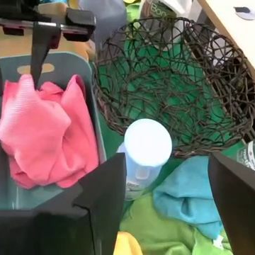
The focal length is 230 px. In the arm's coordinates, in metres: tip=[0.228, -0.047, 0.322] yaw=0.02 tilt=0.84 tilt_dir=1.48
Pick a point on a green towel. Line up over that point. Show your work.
Green towel: at (160, 230)
Going straight down, the gripper lands at: (128, 225)
Error right in the image: about 0.057 m
Error up in the image: about -0.007 m
Image right, in the arm's axes = (cos(yaw), sin(yaw)) = (cos(0.02), sin(0.02)) = (1.000, 0.020)
Image up, in the arm's axes = (-sin(yaw), cos(yaw)) = (-0.020, 1.000)
Move = error right * image right + error up * image up = 0.057 * (1.000, 0.020) + (-0.007) * (-0.020, 1.000) = (0.057, -0.006) m
Goal = tip + move = (0.228, -0.047) + (0.057, -0.006) = (0.285, -0.053) m
Length of the move = sqrt(0.057^2 + (-0.006)^2) = 0.057 m
Already lined up (within 0.02 m)? 0.057 >= 0.02, so no
